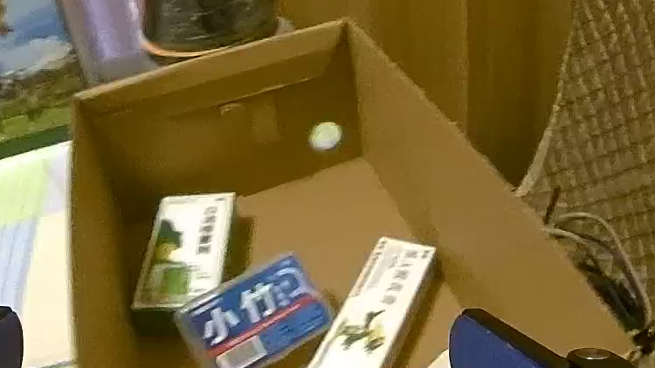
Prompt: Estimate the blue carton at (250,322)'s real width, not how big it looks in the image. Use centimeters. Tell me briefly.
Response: In reality, the blue carton at (250,322) is 5.5 cm wide.

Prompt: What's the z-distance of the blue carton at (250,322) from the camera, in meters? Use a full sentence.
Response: The estimated depth of the blue carton at (250,322) from the camera is 0.376 m.

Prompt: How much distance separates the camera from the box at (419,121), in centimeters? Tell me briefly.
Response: The box at (419,121) sits 38.7 cm from the camera.

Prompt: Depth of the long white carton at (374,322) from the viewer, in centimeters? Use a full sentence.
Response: In this image, the depth of the long white carton at (374,322) is roughly 37.3 cm.

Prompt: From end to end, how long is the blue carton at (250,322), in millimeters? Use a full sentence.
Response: Judging from the image, the blue carton at (250,322) is about 84 mm long.

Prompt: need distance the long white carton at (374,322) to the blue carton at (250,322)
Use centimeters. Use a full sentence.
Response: The segment joining the long white carton at (374,322) and the blue carton at (250,322) has a length of 7.3 cm.

